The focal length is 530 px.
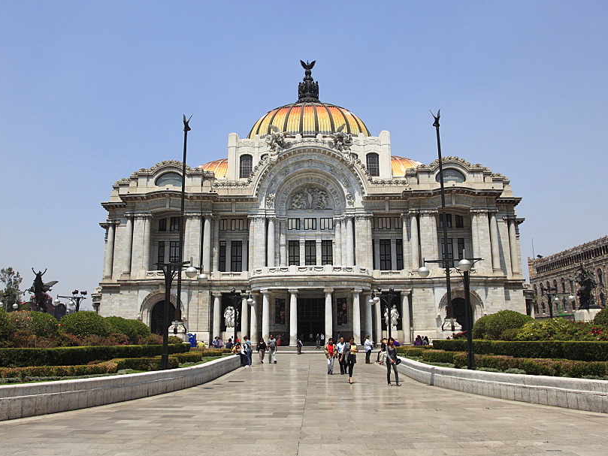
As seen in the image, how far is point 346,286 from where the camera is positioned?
165ft

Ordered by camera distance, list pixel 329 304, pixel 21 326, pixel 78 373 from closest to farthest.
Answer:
pixel 78 373, pixel 21 326, pixel 329 304

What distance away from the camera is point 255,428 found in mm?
12763

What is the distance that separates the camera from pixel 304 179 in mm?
59540

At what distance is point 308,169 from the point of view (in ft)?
192

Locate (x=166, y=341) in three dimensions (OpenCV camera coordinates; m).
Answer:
(-5.67, 4.68, 22.01)

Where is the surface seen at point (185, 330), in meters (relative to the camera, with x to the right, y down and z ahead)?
(-9.07, 7.80, 40.76)

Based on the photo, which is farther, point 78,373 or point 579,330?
point 579,330

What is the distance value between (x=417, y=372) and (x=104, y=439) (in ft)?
58.6

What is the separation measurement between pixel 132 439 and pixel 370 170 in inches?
2217

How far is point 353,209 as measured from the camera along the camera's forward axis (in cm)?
5768

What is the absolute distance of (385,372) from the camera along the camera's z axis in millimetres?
30013

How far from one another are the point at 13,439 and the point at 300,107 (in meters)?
64.9

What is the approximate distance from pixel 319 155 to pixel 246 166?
11974 millimetres

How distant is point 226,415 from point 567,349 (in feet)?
39.5

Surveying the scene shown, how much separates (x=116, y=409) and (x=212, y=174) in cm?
4457

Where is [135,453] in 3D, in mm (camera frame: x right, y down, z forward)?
(-3189, 4269, 10113)

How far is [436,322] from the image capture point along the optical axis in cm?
5344

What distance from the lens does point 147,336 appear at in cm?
3184

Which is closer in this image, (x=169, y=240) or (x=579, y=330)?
(x=579, y=330)

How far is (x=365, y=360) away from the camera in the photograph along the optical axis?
37.5 m

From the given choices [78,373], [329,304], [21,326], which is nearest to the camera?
[78,373]

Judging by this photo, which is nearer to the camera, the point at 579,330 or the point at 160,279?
the point at 579,330
